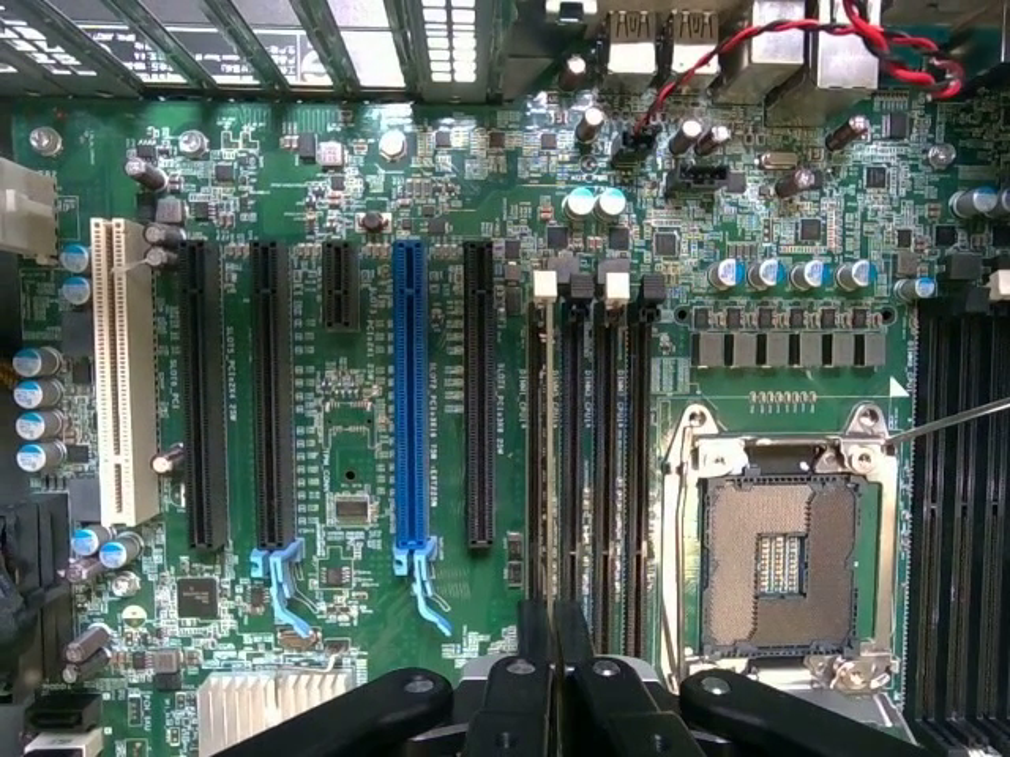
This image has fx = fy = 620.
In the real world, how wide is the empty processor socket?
0.049 m

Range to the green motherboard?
0.192 m

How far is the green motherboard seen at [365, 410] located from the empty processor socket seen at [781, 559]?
0.141 m

